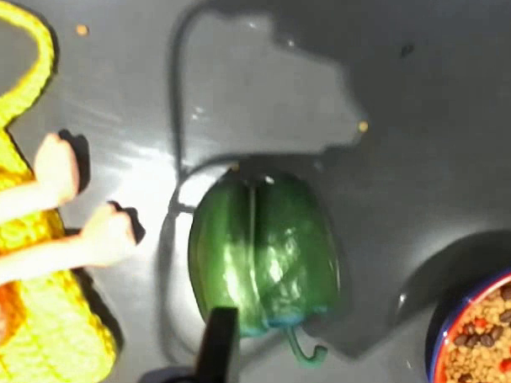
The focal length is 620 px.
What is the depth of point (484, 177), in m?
0.38
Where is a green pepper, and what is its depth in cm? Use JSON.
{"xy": [263, 251], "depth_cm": 28.4}
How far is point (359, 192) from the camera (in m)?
0.37
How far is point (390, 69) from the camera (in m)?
0.36
